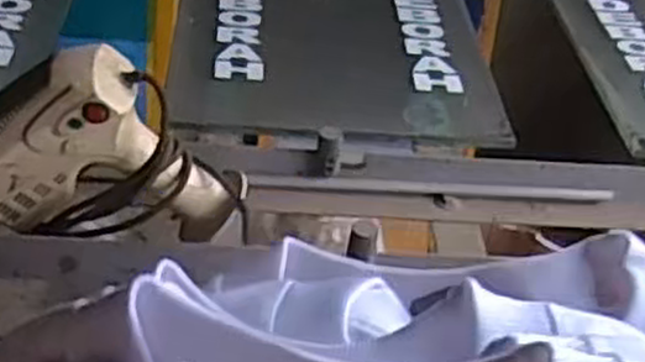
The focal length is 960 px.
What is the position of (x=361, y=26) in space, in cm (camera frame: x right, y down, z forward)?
(5.6, -22.1, 136.2)

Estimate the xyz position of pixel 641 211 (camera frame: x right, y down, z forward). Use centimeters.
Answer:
(35.1, 3.4, 106.2)

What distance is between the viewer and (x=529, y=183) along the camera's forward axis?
106.2 centimetres

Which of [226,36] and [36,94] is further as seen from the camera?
[226,36]

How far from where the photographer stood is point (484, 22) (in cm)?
238.7

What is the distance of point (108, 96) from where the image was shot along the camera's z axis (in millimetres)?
838

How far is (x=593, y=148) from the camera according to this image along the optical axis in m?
1.49

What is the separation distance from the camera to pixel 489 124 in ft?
3.83

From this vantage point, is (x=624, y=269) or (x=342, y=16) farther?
(x=342, y=16)

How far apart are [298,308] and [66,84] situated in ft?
1.70

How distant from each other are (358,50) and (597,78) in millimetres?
322

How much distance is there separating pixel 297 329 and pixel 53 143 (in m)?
0.55

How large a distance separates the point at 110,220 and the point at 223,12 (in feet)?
1.71

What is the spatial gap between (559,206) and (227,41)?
499 mm

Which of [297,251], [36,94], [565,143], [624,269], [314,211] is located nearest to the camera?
[624,269]

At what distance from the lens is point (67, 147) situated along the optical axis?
2.810 ft

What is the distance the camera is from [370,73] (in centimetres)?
125.8

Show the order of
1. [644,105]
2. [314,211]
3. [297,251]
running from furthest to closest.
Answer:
[644,105] → [314,211] → [297,251]

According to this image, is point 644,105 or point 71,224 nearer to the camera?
point 71,224

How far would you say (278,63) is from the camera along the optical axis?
1.26 metres

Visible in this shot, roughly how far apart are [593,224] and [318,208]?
1.002 ft

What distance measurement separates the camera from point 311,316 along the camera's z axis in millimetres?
366

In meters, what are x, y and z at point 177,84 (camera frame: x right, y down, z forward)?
(-0.182, -0.121, 1.192)
